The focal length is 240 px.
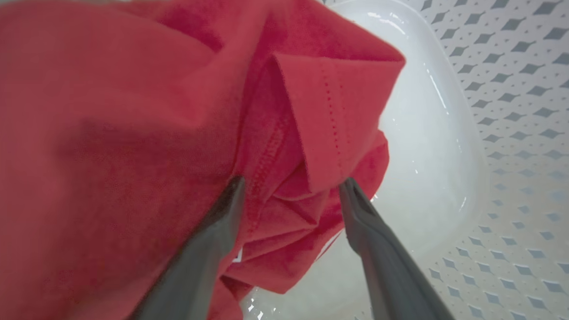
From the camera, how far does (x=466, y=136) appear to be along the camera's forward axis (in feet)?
0.495

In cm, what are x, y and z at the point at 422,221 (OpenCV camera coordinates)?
(9.9, 4.4, 16.0)

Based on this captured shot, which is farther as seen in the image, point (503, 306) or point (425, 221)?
point (425, 221)

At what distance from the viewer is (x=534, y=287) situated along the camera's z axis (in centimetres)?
10.0

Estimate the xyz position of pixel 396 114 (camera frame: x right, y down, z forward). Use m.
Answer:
(0.075, -0.030, 0.156)

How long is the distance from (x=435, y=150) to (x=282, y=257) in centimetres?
12.8

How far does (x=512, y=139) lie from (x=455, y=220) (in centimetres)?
6.1

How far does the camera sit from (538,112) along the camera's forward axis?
114 millimetres

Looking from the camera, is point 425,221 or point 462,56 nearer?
point 462,56

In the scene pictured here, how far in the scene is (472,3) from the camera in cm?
11.7

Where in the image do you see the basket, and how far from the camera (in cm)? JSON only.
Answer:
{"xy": [538, 136], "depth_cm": 11.7}

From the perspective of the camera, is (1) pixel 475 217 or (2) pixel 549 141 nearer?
(2) pixel 549 141

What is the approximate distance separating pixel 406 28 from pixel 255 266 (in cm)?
16.8

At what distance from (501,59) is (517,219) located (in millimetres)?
90

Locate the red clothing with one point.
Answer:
[126, 136]

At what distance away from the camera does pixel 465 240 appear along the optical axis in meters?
0.140

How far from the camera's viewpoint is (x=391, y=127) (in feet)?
0.512

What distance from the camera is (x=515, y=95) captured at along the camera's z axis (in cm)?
12.1

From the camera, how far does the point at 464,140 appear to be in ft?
0.500
